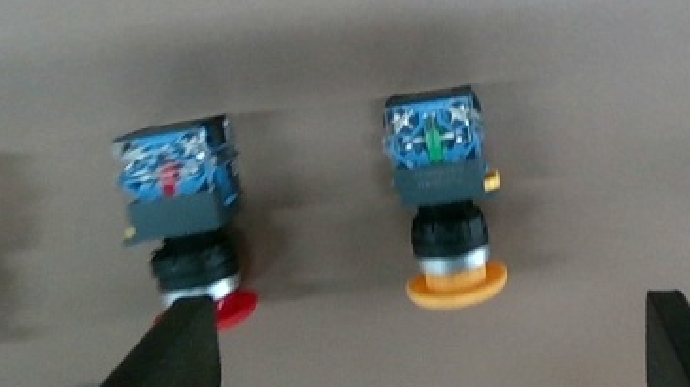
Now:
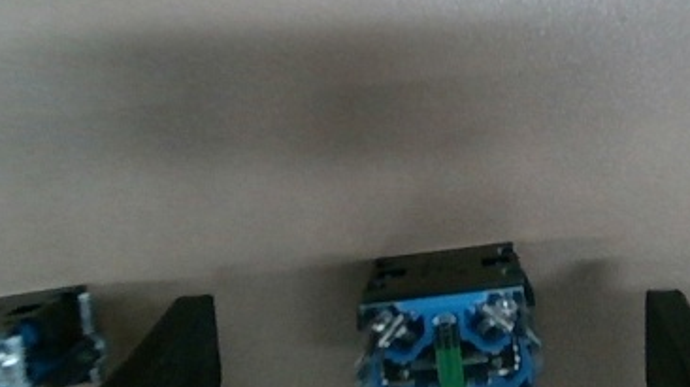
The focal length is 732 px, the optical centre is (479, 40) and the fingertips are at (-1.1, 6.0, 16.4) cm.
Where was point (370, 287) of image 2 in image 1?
[390, 101]
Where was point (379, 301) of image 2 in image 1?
[394, 106]
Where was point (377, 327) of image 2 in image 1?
[393, 120]
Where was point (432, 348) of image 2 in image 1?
[423, 130]
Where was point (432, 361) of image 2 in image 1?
[423, 137]
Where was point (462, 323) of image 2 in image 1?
[440, 119]
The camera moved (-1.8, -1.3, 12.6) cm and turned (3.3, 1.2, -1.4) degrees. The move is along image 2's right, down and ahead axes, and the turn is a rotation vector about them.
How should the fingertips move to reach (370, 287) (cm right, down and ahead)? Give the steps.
In image 1: (390, 101)
Lens distortion: small
Without the rotation = (390, 101) rotated by (-3.3, -1.2, 1.4) degrees = (372, 142)
Parallax in y = 142 - 287 = -145 px
Pixels from centre = 142 - 40 = 102 px
Depth = (focal length · move down - pixels from centre · move ahead) / parallax = (732 · (-1.3) - 102 · 12.6) / (-145) = (-951.6 - 1285.2) / (-145) = -2236.8 / (-145) = 15.4 cm
Right of the camera = (x - centre x) · depth / focal length = (370 - 479) · 15.4 / 732 = -2.3 cm
Down from the camera = (y - centre y) · depth / focal length = (287 - 40) · 15.4 / 732 = 5.2 cm
Offset = (right, down, depth) - fingertips = (-2.3, 5.2, 15.4) - (-1.1, 6.0, 16.4) = (-1.2, -0.8, -1.0) cm
If I closed now, would that point be between the fingertips? yes
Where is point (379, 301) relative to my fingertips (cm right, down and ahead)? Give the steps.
In image 1: (394, 106)
Lens distortion: small
Without the rotation = (394, 106) rotated by (-3.3, -1.2, 1.4) degrees = (376, 147)
Parallax in y = 147 - 301 = -154 px
Pixels from centre = 147 - 40 = 107 px
Depth = (focal length · move down - pixels from centre · move ahead) / parallax = (732 · (-1.3) - 107 · 12.6) / (-154) = (-951.6 - 1348.2) / (-154) = -2299.8 / (-154) = 14.9 cm
Right of the camera = (x - centre x) · depth / focal length = (379 - 479) · 14.9 / 732 = -2.0 cm
Down from the camera = (y - centre y) · depth / focal length = (301 - 40) · 14.9 / 732 = 5.3 cm
Offset = (right, down, depth) - fingertips = (-2.0, 5.3, 14.9) - (-1.1, 6.0, 16.4) = (-0.9, -0.7, -1.5) cm
If I closed now, would that point be between the fingertips? yes
